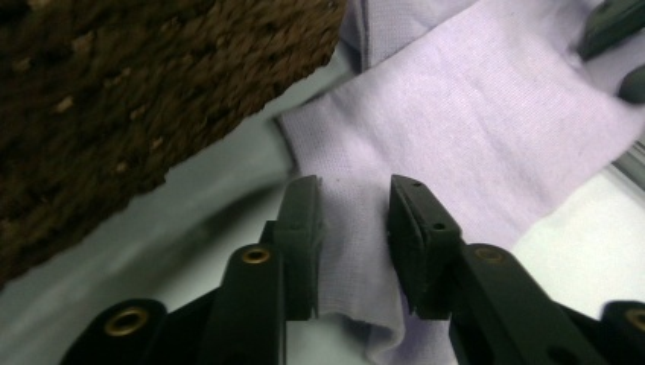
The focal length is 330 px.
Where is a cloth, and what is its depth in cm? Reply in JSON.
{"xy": [478, 114], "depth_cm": 10.7}
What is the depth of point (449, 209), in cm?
10.0
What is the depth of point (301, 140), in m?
0.101
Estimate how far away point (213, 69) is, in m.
0.086
